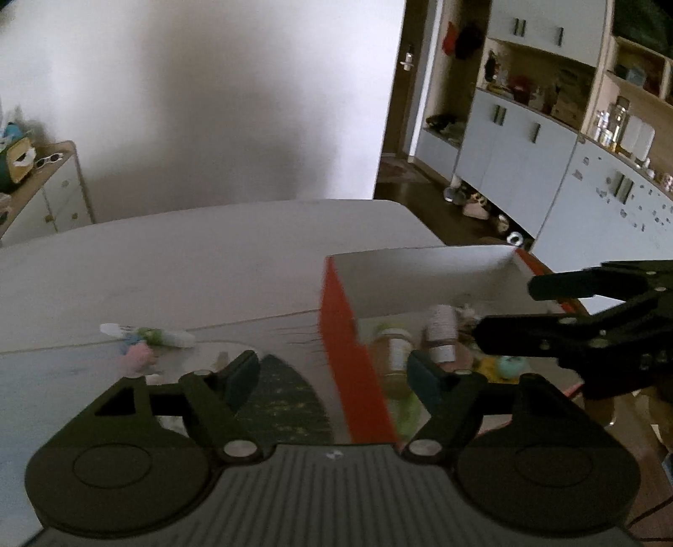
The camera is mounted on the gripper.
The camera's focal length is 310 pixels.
Input: Camera distance of the spot at (262, 231)? Tell me briefly.
Output: Close to 0.517m.
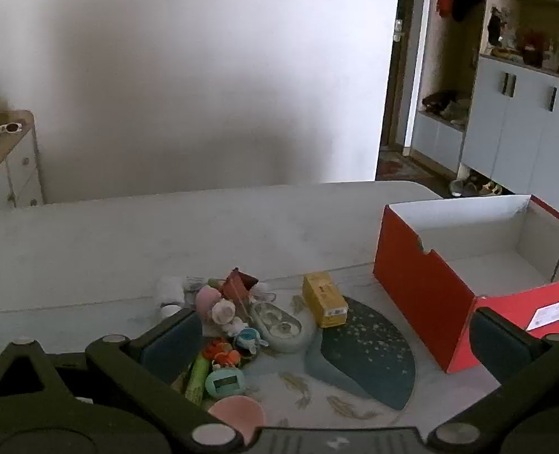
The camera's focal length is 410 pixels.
Input: Camera distance of the spot at (548, 274)? Tell me briefly.
Output: Close to 0.534m.
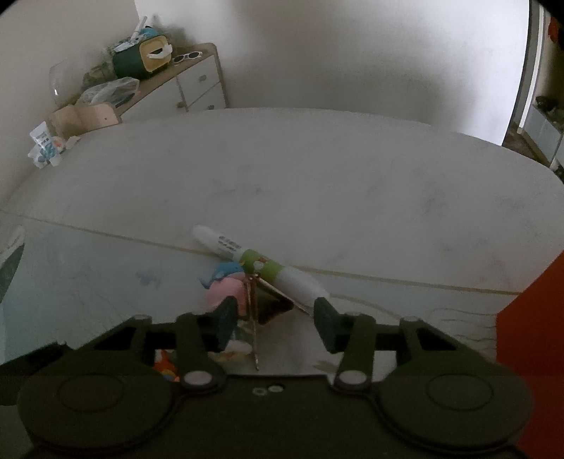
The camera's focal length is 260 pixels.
Input: Camera distance of the spot at (153, 285)? Tell me briefly.
Output: Close to 0.220m.
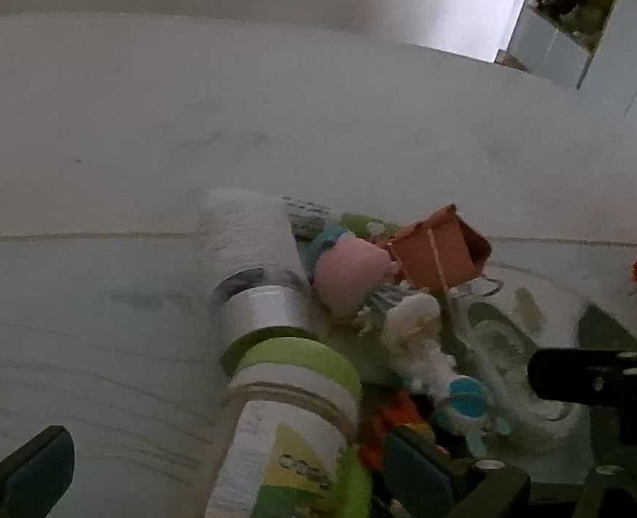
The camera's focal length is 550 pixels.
Input: Camera distance of the spot at (307, 51)? Tell me briefly.
Output: Close to 0.450m.
